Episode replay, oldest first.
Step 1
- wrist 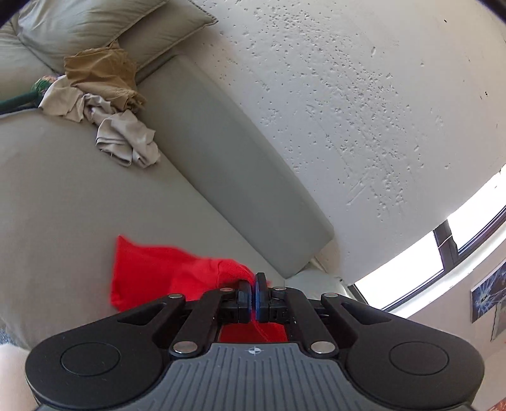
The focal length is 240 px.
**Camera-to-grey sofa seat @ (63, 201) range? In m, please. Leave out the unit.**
0.270

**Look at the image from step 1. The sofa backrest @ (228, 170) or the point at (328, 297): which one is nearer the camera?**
point at (328, 297)

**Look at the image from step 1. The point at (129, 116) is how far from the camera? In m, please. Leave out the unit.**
0.477

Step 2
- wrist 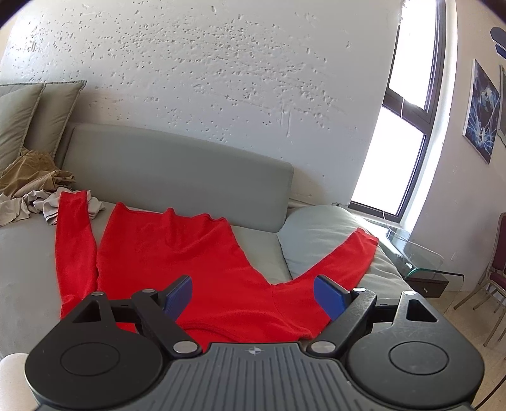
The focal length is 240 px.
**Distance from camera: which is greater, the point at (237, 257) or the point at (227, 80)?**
point at (227, 80)

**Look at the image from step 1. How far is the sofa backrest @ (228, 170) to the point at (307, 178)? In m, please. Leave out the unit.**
0.321

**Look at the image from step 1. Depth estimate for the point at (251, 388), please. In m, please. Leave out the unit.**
0.044

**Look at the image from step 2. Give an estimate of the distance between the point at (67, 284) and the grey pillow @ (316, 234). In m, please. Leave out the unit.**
0.646

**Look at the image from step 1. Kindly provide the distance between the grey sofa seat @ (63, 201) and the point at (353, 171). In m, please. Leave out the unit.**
0.893

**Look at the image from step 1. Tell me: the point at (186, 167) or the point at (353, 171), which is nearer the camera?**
point at (186, 167)

